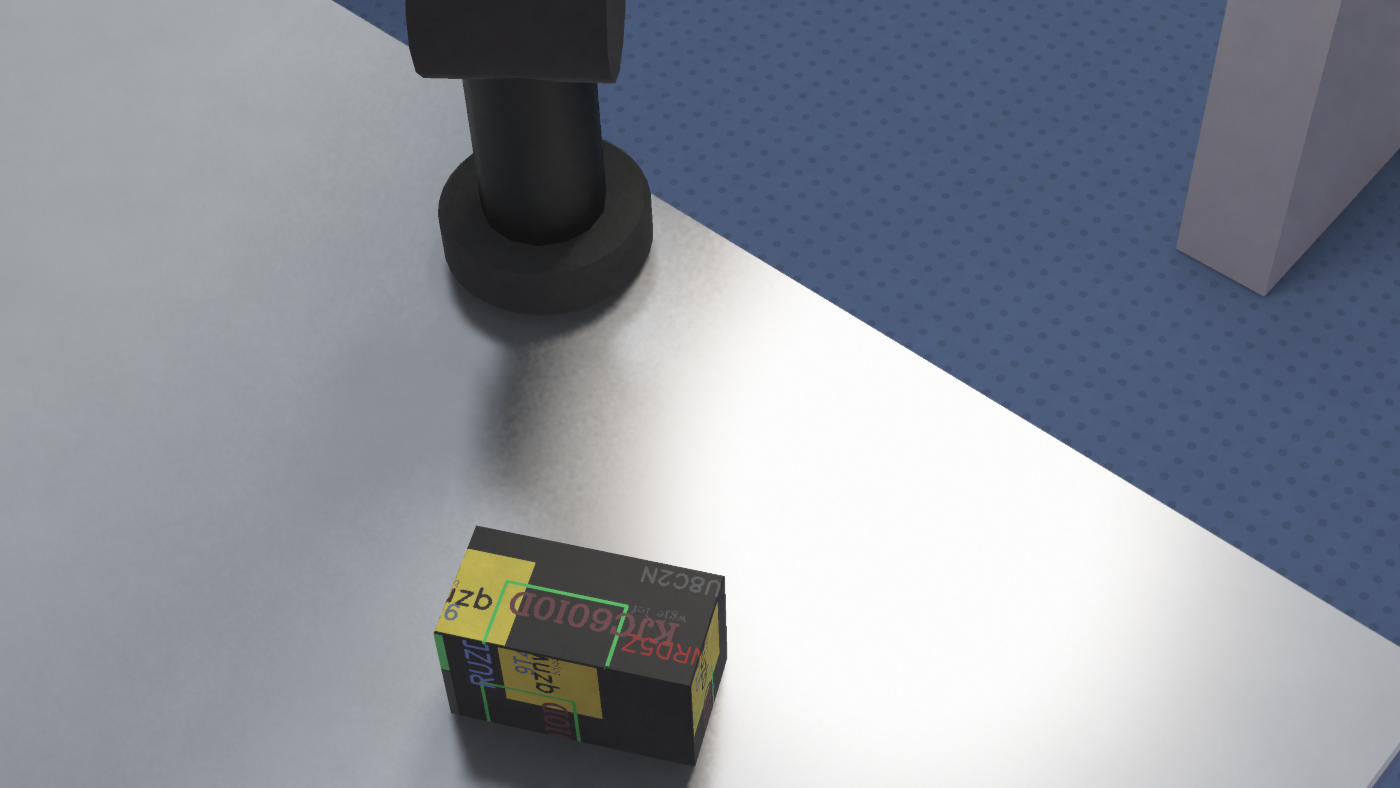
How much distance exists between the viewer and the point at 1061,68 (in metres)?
2.755

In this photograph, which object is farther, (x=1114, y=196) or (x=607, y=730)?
(x=1114, y=196)

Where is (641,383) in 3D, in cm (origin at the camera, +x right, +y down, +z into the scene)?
(-3.4, -0.6, 127.0)

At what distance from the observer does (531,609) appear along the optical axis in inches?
42.62

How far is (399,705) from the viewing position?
1140mm

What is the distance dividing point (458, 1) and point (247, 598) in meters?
0.337

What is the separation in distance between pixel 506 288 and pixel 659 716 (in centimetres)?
31.5

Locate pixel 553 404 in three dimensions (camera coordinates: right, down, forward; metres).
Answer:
(-0.084, 0.006, 1.262)

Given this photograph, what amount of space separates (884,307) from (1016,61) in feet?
1.464

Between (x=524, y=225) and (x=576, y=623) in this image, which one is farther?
(x=524, y=225)

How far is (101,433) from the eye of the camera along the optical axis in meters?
1.258

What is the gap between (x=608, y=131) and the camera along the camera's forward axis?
270.6 centimetres

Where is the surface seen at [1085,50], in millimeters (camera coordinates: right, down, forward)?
(485, -432, 2774)

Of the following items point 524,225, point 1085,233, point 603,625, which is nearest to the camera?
point 603,625

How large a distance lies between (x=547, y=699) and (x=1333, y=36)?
55.45 inches

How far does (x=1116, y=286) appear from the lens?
252.5cm

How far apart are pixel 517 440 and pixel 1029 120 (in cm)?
157.9

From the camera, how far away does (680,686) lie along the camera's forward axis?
105.4 cm

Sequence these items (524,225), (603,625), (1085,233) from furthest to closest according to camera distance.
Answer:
1. (1085,233)
2. (524,225)
3. (603,625)

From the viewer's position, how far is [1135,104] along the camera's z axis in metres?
2.711

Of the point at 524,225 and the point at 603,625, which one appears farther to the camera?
the point at 524,225

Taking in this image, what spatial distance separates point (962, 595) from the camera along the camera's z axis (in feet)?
3.849

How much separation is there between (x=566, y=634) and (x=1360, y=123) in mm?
1646
